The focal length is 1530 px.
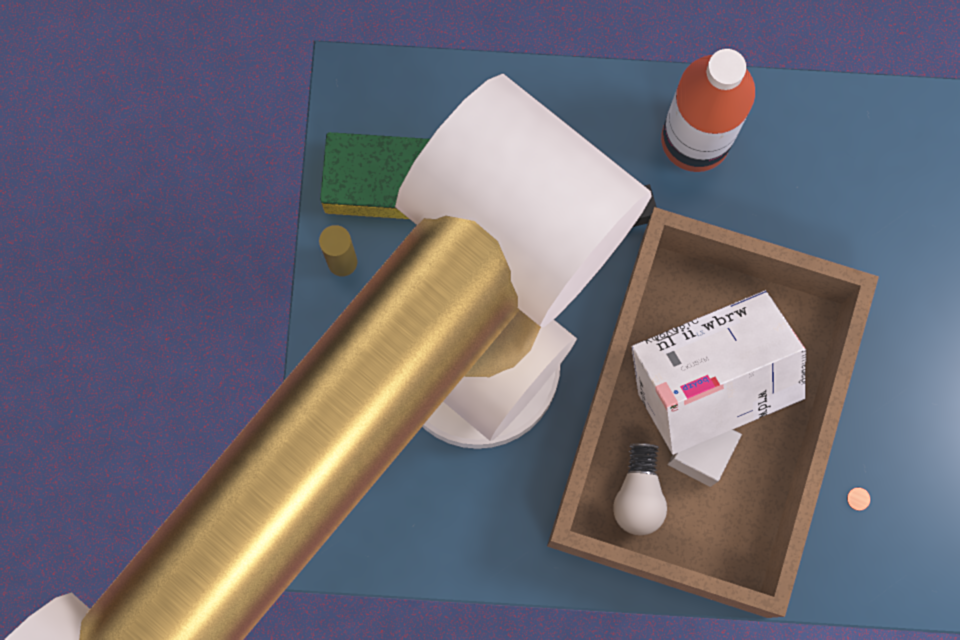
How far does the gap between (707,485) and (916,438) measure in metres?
0.19

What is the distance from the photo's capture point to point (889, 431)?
4.450 feet

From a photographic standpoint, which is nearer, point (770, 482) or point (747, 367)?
point (747, 367)

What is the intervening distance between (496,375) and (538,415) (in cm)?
14.4

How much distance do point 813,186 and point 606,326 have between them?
23.2 centimetres

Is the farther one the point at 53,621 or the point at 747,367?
the point at 747,367

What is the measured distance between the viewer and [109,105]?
2.40 metres

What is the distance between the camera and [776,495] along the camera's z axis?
52.81 inches

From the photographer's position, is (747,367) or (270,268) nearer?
(747,367)

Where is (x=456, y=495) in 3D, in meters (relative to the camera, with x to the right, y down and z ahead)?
(-0.021, 0.154, 1.344)

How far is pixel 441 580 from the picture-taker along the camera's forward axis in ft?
4.36

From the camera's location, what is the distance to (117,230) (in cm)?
236.0

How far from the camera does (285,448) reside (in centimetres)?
91.1

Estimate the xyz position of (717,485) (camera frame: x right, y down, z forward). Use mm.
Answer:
(208, 145, 1343)

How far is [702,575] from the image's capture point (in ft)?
4.12

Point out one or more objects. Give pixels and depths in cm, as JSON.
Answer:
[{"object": "box", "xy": [720, 371], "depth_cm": 124.1}, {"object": "sponge", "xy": [366, 173], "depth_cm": 136.3}]

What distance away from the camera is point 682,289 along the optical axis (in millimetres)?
1379

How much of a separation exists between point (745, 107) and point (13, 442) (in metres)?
1.42
